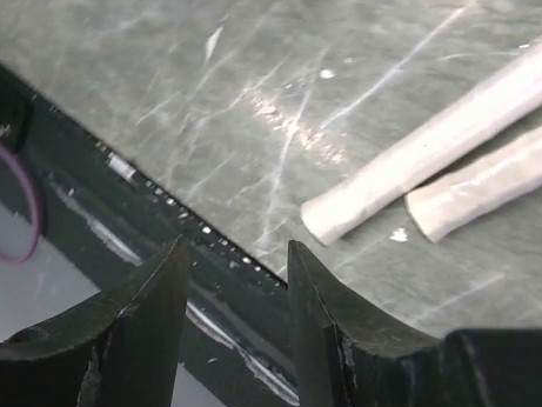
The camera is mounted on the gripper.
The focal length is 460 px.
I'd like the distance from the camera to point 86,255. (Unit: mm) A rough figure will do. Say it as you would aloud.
four hundred five millimetres
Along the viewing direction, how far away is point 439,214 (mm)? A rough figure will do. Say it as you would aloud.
two hundred forty-two millimetres
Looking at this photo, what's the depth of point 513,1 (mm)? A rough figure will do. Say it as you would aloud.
two hundred thirty-two millimetres
